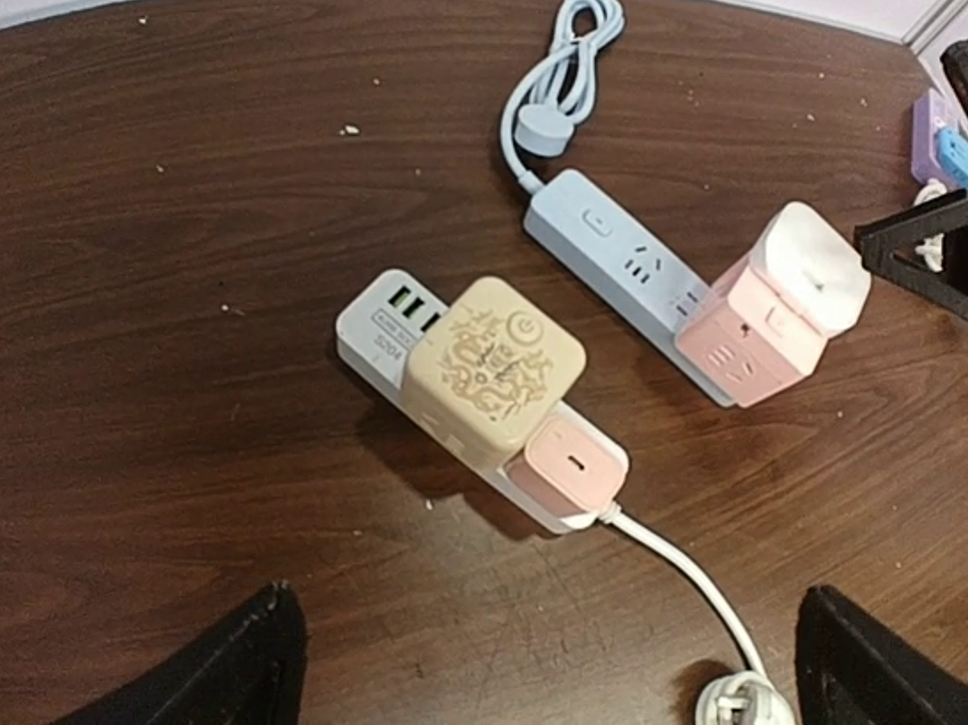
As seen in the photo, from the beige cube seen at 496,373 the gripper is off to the right.
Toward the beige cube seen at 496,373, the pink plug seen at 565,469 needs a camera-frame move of 3 cm left, 4 cm up and 1 cm back.
